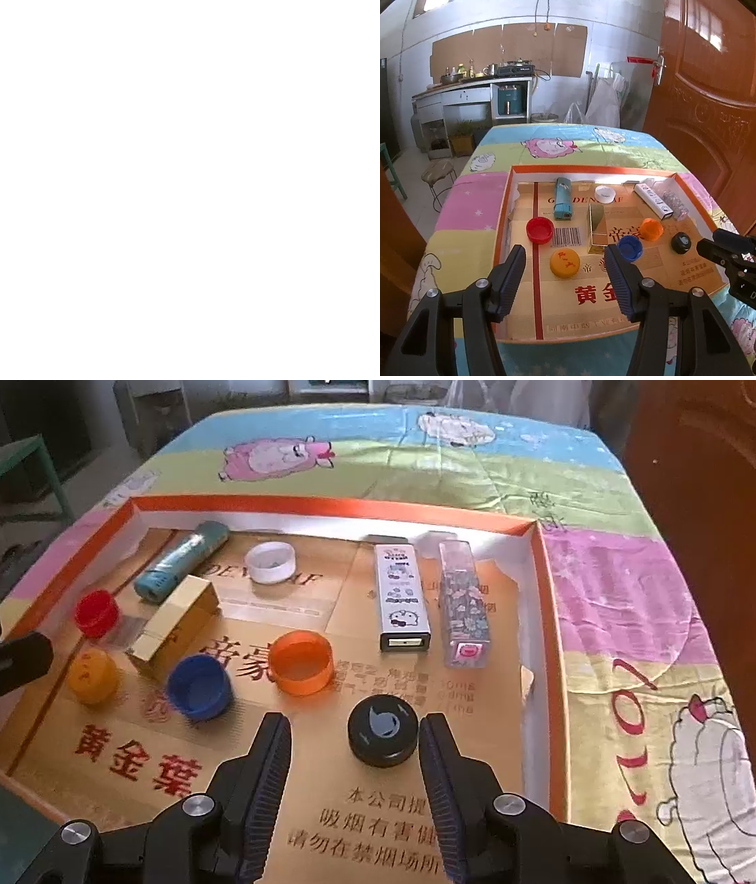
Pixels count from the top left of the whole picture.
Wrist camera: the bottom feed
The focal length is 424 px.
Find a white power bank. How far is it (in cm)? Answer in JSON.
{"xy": [402, 597], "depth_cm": 22.1}
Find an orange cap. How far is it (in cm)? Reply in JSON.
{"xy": [301, 660], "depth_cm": 19.7}
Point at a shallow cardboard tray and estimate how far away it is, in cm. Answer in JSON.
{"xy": [547, 627], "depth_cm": 18.9}
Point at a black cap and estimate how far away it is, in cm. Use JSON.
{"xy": [382, 731], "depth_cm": 16.6}
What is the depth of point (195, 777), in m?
0.167
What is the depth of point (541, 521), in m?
0.298
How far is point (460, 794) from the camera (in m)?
0.083
